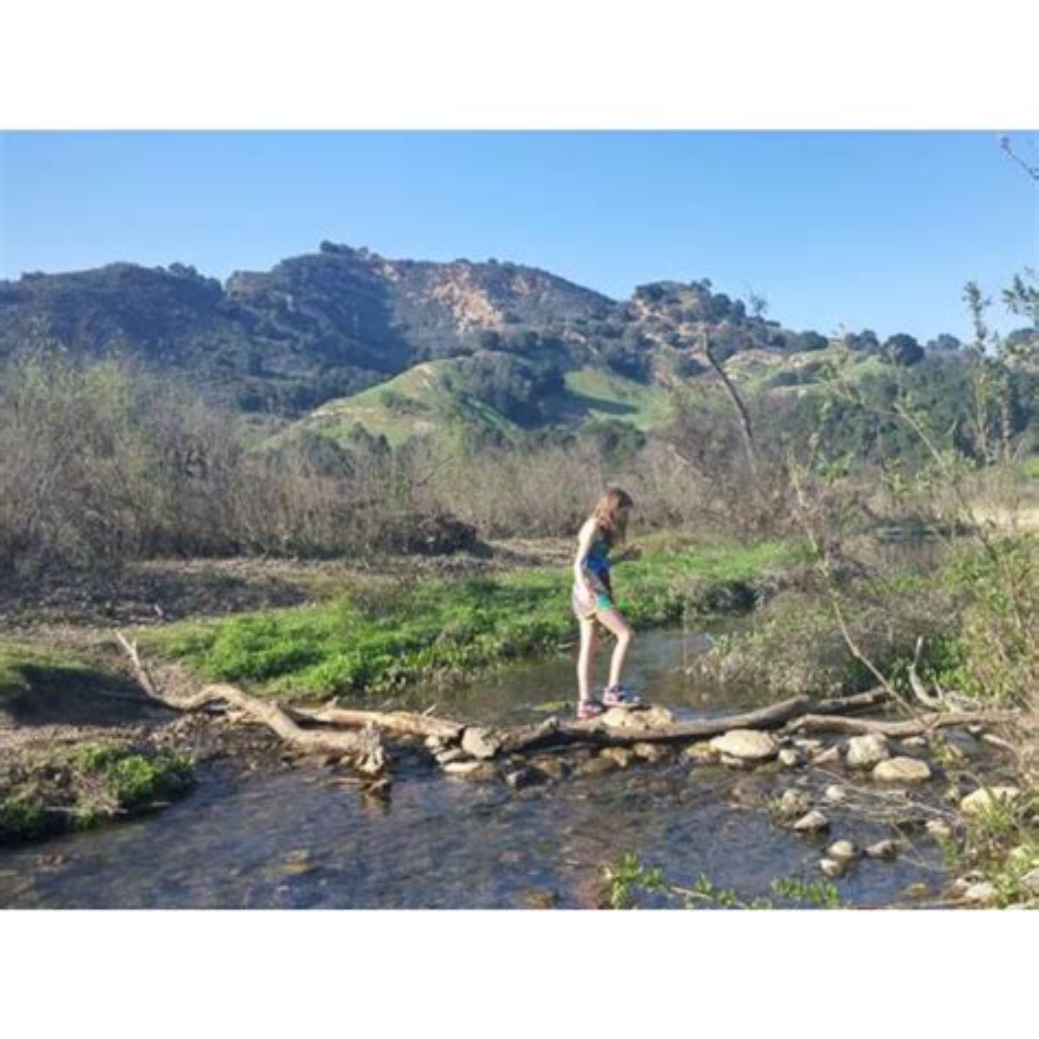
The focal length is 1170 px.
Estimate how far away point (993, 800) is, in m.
6.691
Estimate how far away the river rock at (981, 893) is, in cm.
648.6
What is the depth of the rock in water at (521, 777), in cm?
1019.5
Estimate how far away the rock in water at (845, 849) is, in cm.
801.6
